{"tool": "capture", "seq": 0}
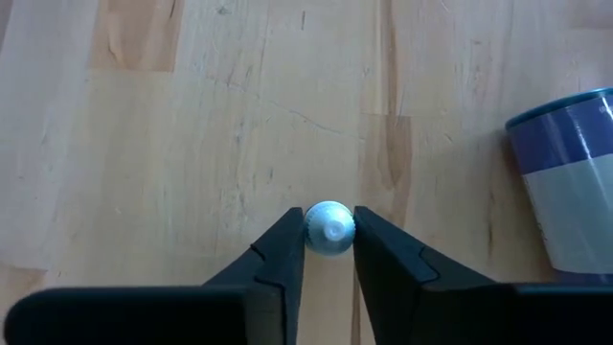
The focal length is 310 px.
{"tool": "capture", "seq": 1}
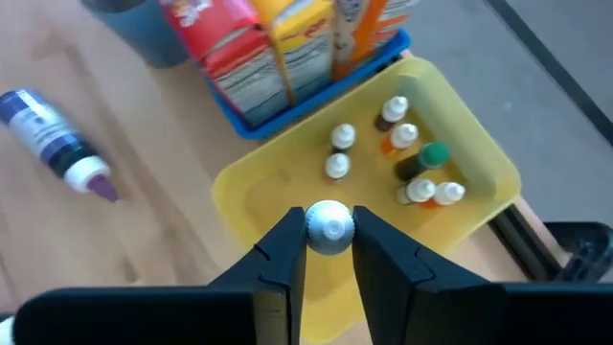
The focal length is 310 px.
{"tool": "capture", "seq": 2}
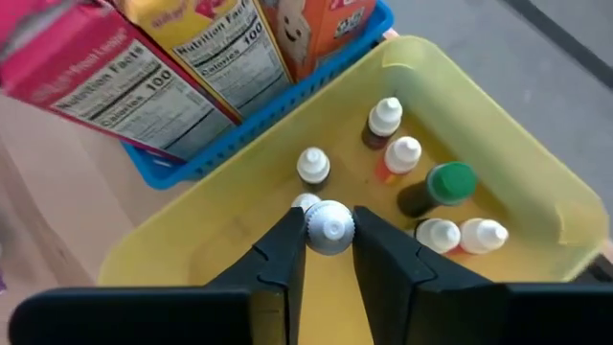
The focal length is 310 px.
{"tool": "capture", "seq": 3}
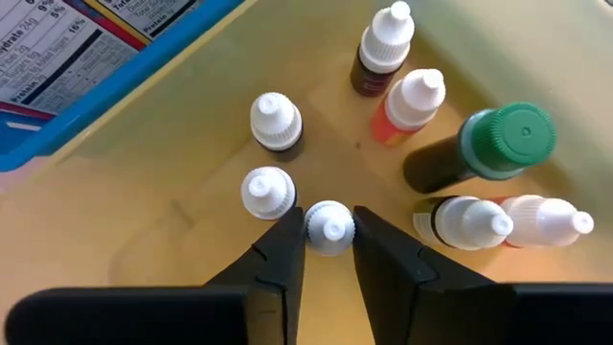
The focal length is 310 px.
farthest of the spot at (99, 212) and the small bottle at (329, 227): The spot at (99, 212)
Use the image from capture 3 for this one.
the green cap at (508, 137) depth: 7.3 centimeters
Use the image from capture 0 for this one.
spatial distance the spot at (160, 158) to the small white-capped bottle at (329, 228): 8.7 centimeters
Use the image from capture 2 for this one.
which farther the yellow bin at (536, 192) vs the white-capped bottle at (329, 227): The yellow bin
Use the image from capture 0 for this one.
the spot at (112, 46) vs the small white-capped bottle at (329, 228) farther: The spot at (112, 46)
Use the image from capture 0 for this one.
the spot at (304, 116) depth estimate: 13.7 centimeters
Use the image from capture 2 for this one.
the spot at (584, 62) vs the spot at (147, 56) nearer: The spot at (147, 56)
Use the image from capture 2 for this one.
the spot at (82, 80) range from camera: 9.8 centimeters
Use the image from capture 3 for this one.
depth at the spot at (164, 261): 13.2 centimeters
